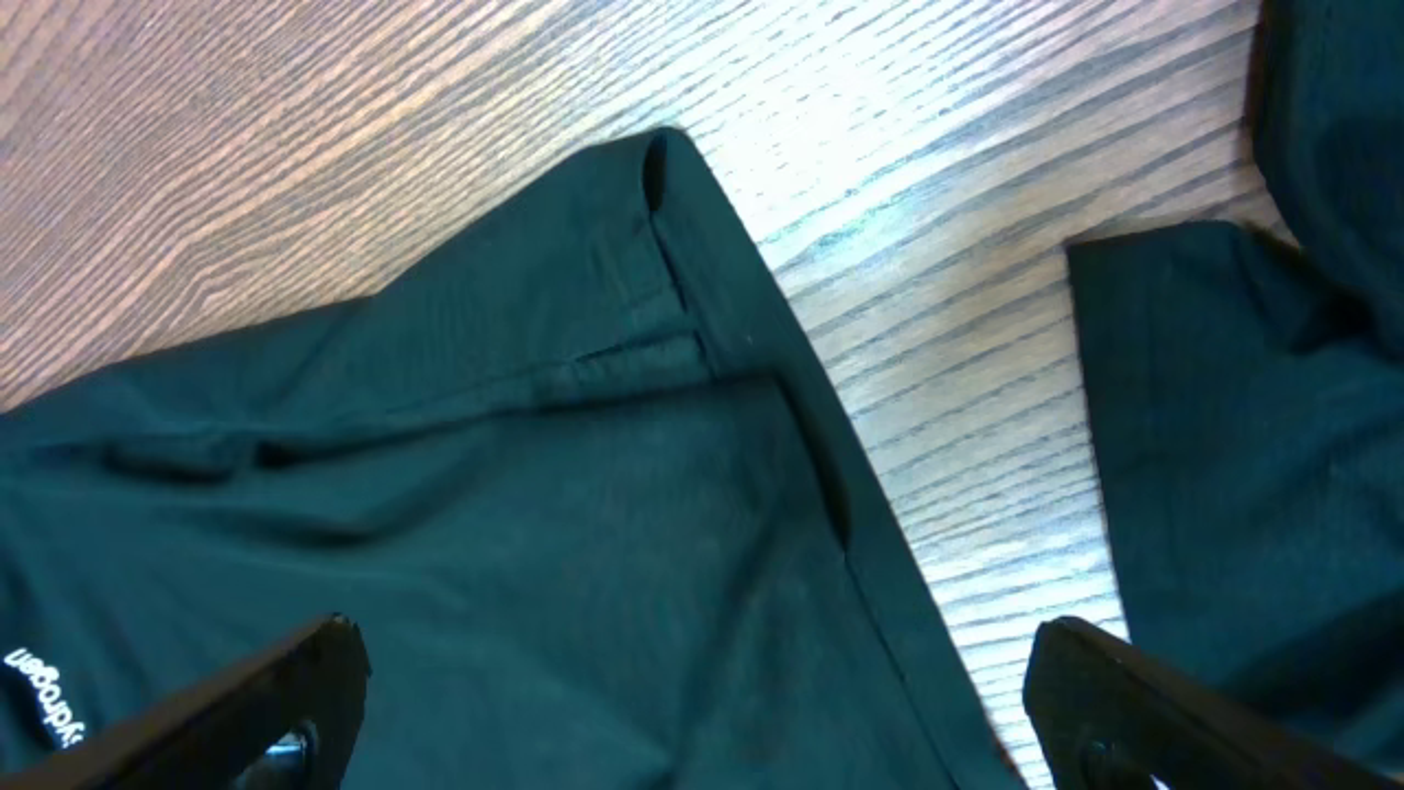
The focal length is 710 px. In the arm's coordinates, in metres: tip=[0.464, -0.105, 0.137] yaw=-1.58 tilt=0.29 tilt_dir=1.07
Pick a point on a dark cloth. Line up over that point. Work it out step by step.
Dark cloth: pixel (1240, 330)
Going straight down, the gripper lands at: (812, 380)
Error right in the image ≈ 0.113 m
Error up in the image ≈ 0.024 m
Image right, in the arm's axes = (cos(yaw), sin(yaw)) = (cos(-1.58), sin(-1.58)) = (-0.009, -1.000)
Image up, in the arm's axes = (-sin(yaw), cos(yaw)) = (1.000, -0.009)
Move = error right · image right + error up · image up = 0.113 · (-0.009, -1.000) + 0.024 · (1.000, -0.009) = (0.023, -0.113) m
Goal = tip + move = (0.464, -0.105) + (0.023, -0.113) = (0.487, -0.218) m
Distance to move = √(0.023² + (-0.113)²) = 0.115 m
Lined up before the move (within 0.02 m)? 0.115 ≥ 0.02, so no
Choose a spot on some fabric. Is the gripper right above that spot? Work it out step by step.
Fabric: pixel (518, 459)
Going straight down, the gripper lands at: (812, 380)
Error right in the image ≈ -0.105 m
Error up in the image ≈ -0.038 m
Image right, in the arm's axes = (cos(yaw), sin(yaw)) = (cos(-1.58), sin(-1.58)) = (-0.009, -1.000)
Image up, in the arm's axes = (-sin(yaw), cos(yaw)) = (1.000, -0.009)
Move = error right · image right + error up · image up = -0.105 · (-0.009, -1.000) + (-0.038) · (1.000, -0.009) = (-0.037, 0.105) m
Goal = tip + move = (0.464, -0.105) + (-0.037, 0.105) = (0.427, 0.000) m
Distance to move = √((-0.037)² + 0.105²) = 0.111 m
Lined up (within 0.02 m)? 0.111 ≥ 0.02, so no
